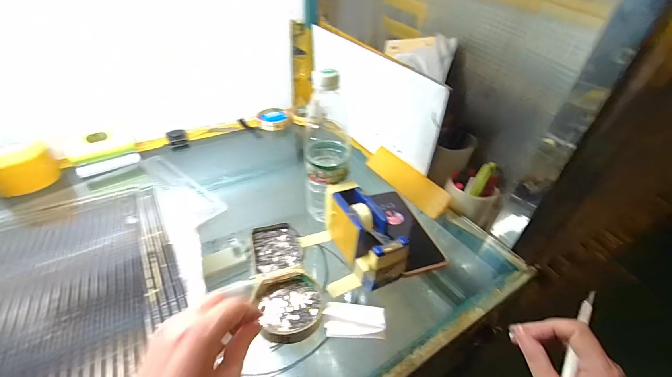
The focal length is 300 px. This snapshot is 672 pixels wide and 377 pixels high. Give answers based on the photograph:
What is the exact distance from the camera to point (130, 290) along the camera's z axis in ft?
1.19

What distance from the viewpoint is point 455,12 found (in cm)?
54.8

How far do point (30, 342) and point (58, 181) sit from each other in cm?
36.3

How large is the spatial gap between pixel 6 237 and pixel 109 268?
0.608 feet

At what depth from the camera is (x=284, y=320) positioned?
0.34m

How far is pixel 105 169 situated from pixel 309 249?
0.43m

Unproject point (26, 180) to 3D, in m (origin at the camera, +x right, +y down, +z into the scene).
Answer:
(-0.534, -0.013, 0.508)

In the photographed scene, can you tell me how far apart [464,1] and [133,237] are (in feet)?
2.20

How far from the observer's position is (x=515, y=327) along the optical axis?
32.3 centimetres

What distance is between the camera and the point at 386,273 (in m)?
0.35

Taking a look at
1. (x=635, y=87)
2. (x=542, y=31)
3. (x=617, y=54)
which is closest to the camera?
(x=617, y=54)

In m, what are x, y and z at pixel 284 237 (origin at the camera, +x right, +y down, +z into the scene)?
(-0.076, 0.072, 0.437)

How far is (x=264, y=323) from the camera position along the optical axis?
334 mm

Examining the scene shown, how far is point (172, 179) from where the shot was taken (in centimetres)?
54.1

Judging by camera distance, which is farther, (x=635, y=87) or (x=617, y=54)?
(x=635, y=87)

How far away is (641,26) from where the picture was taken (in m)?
0.26

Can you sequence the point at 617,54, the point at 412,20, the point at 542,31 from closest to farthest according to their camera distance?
the point at 617,54 < the point at 542,31 < the point at 412,20

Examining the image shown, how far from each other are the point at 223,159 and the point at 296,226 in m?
0.24

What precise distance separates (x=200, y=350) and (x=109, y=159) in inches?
21.42

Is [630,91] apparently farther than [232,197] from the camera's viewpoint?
No

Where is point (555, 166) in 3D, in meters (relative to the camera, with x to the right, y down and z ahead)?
(0.265, -0.027, 0.356)

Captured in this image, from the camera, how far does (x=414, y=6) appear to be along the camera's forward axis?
2.124 ft
